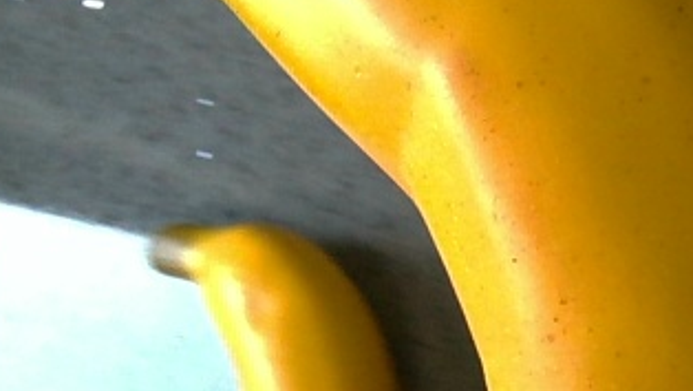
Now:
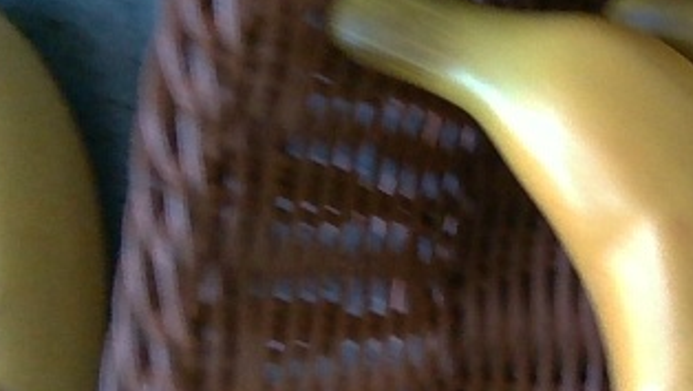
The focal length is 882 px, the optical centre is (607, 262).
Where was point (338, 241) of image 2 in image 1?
out of view
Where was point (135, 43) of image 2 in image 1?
[439, 292]
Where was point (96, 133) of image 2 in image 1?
[402, 366]
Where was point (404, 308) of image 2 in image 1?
out of view
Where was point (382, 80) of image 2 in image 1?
hidden
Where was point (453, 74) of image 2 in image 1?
out of view
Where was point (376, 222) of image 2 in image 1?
out of view
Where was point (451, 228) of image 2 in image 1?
out of view
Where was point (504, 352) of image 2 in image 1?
out of view
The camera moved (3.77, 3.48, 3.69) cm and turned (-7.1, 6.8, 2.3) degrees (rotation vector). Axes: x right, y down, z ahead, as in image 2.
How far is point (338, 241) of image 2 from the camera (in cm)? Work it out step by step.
In image 1: out of view, so can't triangulate
Depth by eye: about 16.9 cm
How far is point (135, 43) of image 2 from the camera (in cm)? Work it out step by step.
In image 1: (439, 292)
Lens distortion: small
Corrected for the turn = (439, 292) rotated by (7.1, -6.8, -2.3) degrees = (326, 191)
Parallax in x = 326 - 135 = 191 px
Pixels from centre = 326 - 607 = -281 px
Depth = (focal length * move right - pixels from centre * move ahead) / parallax = (882 * 3.77 - (-281) * 3.69) / 191 = (3325.14 - (-1036.89)) / 191 = 4362.03 / 191 = 22.8 cm
